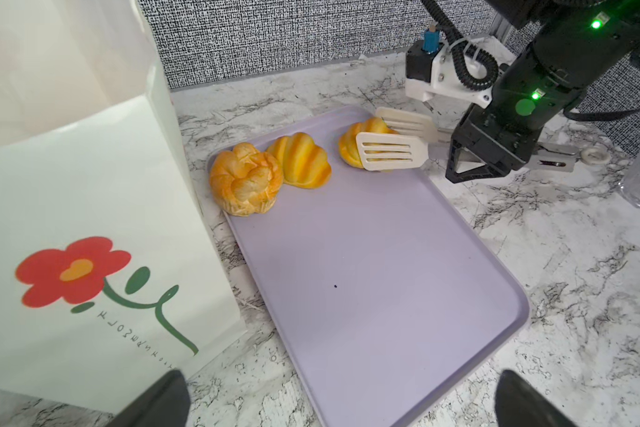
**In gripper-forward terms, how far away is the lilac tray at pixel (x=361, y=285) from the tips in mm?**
218 mm

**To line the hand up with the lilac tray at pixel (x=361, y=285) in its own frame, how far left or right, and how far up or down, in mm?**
31 mm right / 147 mm down

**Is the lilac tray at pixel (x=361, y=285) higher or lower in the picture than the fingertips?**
higher

